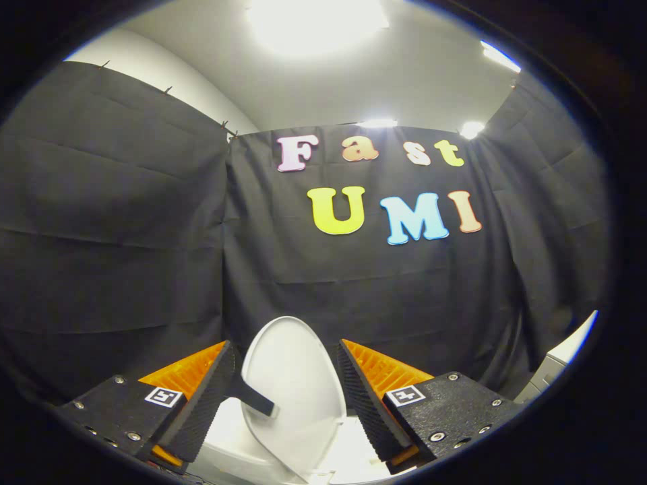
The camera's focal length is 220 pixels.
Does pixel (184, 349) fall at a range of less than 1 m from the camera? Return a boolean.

True

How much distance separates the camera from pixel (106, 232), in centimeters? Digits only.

45.4

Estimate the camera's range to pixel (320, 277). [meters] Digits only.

1.094

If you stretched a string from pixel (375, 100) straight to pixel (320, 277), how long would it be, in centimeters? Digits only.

274.9

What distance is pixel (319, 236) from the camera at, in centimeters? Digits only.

117.5

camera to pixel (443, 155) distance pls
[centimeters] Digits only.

135.2

